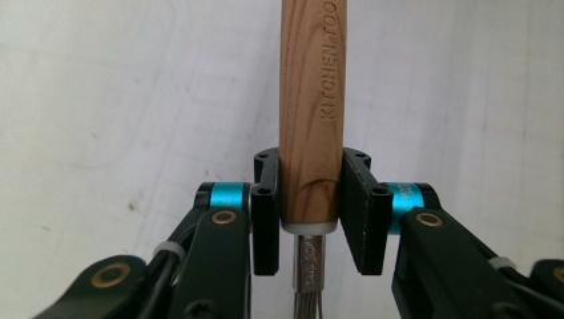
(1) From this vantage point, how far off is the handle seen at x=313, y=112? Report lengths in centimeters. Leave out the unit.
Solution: 8.0
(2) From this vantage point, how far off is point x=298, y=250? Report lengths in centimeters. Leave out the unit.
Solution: 9.0
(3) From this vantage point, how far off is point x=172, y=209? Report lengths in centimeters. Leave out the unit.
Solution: 18.1
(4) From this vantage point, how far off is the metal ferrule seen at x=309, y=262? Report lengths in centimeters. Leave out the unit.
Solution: 9.1
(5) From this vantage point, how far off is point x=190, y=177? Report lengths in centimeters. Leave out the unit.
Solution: 18.5
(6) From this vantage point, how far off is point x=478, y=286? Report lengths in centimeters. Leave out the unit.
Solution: 5.0
